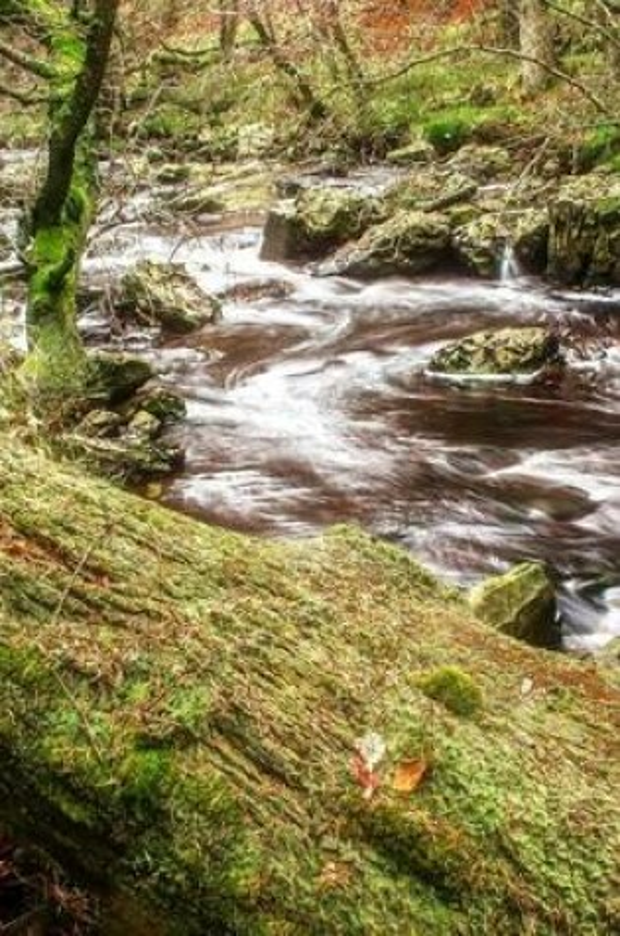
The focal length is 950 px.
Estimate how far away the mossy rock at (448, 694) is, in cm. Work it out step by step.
Edge pixels: (420, 674), (476, 711)
True span ≈ 16.5 cm
Span in pixels = √((476 − 420)² + (711 − 674)²) = 67 px
Depth = focal length × true span / span in pixels = 950 × 16.5 / 67 = 234.0 cm
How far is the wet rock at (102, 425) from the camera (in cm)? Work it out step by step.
Edge pixels: (78, 424), (121, 425)
True span ≈ 36.2 cm
Span in pixels = √((121 − 78)² + (425 − 424)²) = 43 px
Depth = focal length × true span / span in pixels = 950 × 36.2 / 43 = 799.8 cm
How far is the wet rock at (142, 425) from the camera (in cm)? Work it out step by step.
Edge pixels: (126, 425), (161, 425)
True span ≈ 30.6 cm
Span in pixels = 161 − 126 = 35 px
Depth = focal length × true span / span in pixels = 950 × 30.6 / 35 = 830.6 cm
